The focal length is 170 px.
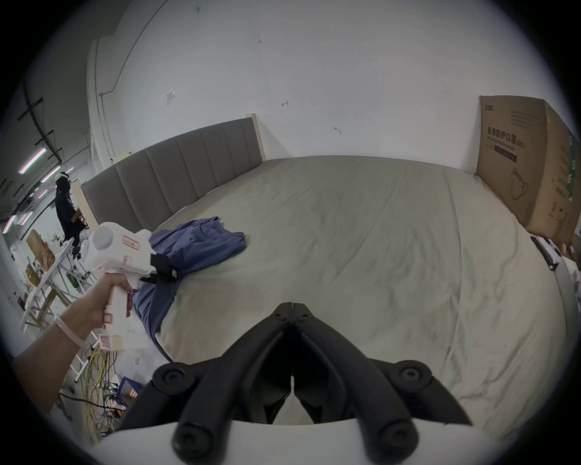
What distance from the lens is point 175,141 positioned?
0.628 m

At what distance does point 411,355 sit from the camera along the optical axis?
14.8 cm

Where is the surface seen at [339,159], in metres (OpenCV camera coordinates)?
(0.282, -0.414, 0.897)

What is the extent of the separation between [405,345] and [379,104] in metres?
1.076

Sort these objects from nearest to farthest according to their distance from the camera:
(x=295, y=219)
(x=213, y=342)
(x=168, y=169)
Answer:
(x=213, y=342), (x=295, y=219), (x=168, y=169)

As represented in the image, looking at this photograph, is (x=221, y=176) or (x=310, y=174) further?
(x=221, y=176)

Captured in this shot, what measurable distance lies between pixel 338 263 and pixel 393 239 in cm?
13.8

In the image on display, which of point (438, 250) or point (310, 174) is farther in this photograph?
point (310, 174)

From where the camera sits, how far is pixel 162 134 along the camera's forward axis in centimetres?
163.6

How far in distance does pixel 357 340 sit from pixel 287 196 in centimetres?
48.5

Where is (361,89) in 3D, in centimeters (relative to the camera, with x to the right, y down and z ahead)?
(40.0, -80.8, 69.2)

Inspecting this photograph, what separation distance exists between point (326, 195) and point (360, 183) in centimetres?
16.0

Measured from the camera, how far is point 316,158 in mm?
1000

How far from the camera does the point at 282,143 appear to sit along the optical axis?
44.57 inches

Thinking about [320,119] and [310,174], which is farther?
[320,119]

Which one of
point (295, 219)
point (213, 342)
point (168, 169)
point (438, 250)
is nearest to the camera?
point (213, 342)

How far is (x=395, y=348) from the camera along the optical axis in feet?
0.538

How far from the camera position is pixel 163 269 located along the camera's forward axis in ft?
0.906

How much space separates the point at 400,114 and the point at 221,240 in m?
1.067

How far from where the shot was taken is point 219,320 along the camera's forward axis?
0.247 metres

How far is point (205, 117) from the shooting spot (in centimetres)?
124.0

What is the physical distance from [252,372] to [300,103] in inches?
48.28

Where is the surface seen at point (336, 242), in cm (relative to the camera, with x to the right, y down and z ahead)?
(9.7, 2.0, 35.4)
